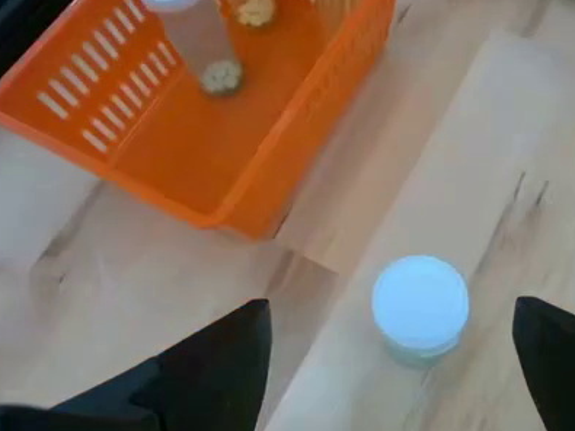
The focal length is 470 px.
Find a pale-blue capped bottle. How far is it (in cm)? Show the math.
Pixel: (419, 309)
Endpoints: (371, 310), (468, 310)
Apparent span = 468 - 371 = 97 px
Physical span ~ 2.5 cm
Distance from the camera = focal length * physical span / apparent span = 470 * 2.5 / 97 = 12.1 cm
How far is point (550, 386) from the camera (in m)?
0.089
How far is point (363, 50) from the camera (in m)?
0.198
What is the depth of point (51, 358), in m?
0.191
